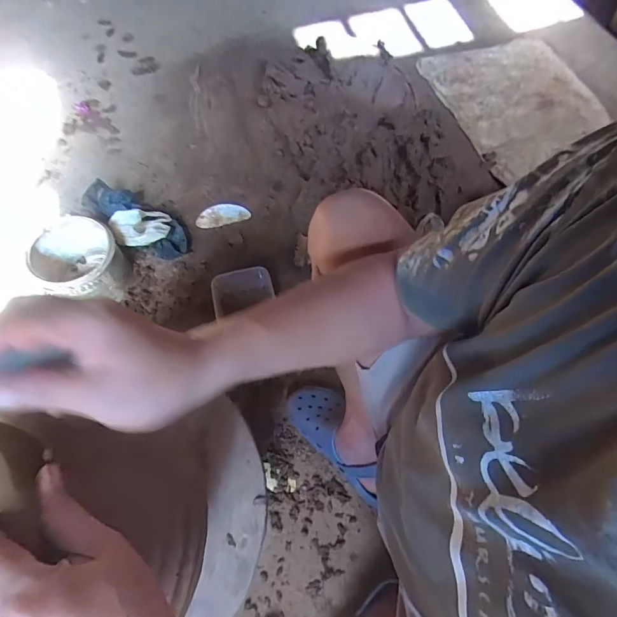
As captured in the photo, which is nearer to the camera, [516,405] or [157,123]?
[516,405]

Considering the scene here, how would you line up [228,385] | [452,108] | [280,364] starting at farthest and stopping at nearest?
1. [452,108]
2. [280,364]
3. [228,385]

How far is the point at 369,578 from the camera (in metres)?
0.698

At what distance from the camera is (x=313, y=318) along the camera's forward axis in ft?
1.115

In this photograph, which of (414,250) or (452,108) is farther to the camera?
(452,108)

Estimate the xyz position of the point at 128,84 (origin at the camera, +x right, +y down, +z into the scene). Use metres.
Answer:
(-0.552, -0.687, 1.185)

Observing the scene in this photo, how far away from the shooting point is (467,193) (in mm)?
1028

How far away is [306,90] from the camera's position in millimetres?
1083

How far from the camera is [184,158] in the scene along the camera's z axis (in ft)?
3.553

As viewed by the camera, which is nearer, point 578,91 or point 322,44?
point 322,44

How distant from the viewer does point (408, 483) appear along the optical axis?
14.55 inches

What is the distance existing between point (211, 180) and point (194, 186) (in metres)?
0.056

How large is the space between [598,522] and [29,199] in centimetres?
128.2

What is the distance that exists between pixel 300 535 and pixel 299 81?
1129mm

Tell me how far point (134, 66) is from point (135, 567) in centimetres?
140.7

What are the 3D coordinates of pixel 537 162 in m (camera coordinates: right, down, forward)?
(0.665, -0.424, 1.121)

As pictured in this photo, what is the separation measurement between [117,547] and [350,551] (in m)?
0.602

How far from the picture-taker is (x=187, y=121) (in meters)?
1.107

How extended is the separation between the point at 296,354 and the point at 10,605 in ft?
0.750

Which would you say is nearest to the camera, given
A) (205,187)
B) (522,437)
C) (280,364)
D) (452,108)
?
(522,437)

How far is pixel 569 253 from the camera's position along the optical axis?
0.208 meters

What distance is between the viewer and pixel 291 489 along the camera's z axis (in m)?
0.747

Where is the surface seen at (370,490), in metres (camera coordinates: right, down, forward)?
(0.106, 0.310, 0.656)
